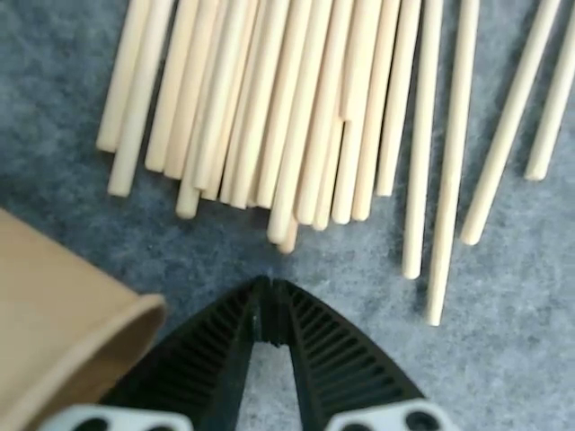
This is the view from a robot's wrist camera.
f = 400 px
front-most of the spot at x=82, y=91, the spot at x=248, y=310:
The spot at x=248, y=310.
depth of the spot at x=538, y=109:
15.7 cm.
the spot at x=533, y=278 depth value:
15.2 cm.
